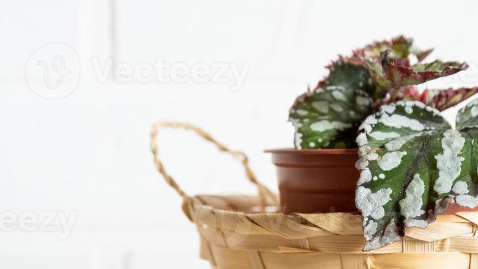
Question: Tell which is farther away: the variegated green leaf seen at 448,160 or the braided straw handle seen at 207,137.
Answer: The braided straw handle.

